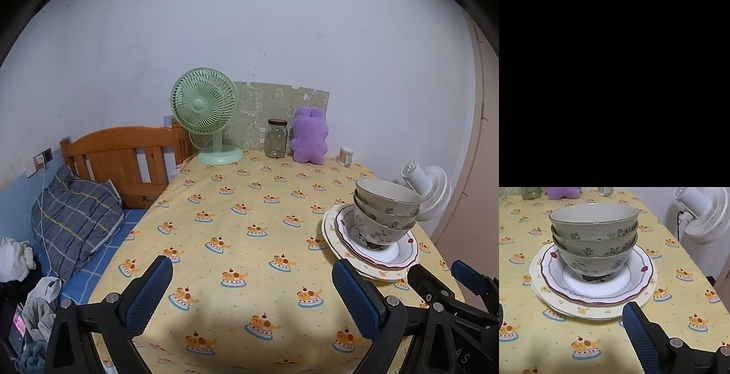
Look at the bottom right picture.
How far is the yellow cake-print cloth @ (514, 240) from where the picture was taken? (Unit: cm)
40.4
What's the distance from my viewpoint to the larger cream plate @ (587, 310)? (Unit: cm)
24.0
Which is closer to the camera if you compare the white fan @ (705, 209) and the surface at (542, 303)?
surface at (542, 303)
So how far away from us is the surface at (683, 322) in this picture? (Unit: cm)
29.4
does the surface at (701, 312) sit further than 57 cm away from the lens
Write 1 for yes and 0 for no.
0
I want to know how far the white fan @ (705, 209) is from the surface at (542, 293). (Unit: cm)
72.6
